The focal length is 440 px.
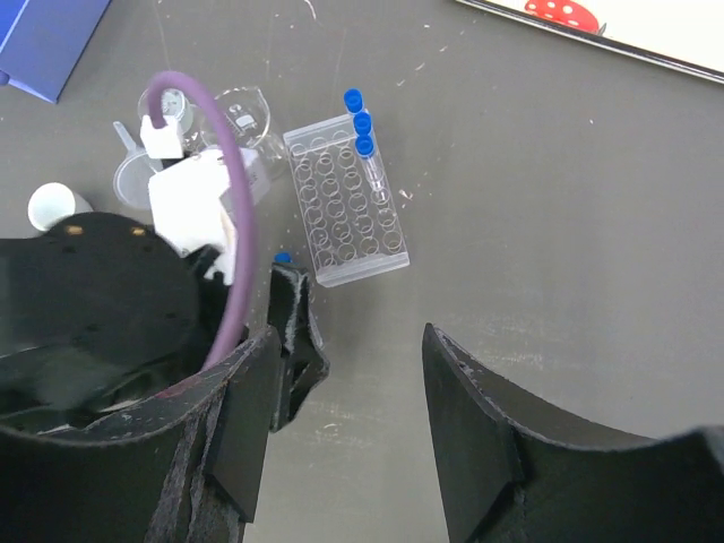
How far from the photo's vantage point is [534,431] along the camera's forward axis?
6.8 centimetres

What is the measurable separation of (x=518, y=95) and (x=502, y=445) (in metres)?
0.388

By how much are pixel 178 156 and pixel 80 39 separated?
0.330 metres

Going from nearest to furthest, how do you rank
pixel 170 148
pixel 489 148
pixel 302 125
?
pixel 170 148, pixel 489 148, pixel 302 125

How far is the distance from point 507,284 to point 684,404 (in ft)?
0.525

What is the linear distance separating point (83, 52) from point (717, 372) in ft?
2.149

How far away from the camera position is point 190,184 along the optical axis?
0.227 m

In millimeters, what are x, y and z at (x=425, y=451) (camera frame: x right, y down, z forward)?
(52, 143, 357)

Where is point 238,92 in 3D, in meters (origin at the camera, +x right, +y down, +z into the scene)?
(-0.120, -0.177, 0.426)

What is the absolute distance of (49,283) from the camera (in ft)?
0.422

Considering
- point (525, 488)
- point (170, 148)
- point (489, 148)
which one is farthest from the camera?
point (489, 148)

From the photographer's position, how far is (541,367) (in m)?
0.355

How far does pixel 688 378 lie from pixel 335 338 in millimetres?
280

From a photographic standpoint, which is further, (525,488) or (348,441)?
(348,441)

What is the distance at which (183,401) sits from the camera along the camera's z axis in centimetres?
8.5

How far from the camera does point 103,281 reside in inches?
5.56

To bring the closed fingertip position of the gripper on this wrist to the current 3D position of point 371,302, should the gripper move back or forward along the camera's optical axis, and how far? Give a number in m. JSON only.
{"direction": "forward", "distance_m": 0.232}

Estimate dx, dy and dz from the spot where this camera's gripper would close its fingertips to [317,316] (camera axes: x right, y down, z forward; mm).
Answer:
(-35, 15, 236)

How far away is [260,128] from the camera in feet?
1.364

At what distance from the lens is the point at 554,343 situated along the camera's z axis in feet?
1.168

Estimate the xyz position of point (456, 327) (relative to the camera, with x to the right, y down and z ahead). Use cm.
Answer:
(7.8, 4.3, 36.8)

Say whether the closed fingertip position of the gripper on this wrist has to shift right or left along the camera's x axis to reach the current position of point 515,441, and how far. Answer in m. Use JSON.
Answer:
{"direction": "right", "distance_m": 0.026}

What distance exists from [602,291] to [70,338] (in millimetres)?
362

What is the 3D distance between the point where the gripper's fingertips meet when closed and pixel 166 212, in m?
0.136

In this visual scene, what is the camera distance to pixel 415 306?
0.375 metres

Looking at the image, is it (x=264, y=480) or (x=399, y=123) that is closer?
(x=264, y=480)

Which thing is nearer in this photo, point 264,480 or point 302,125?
point 264,480
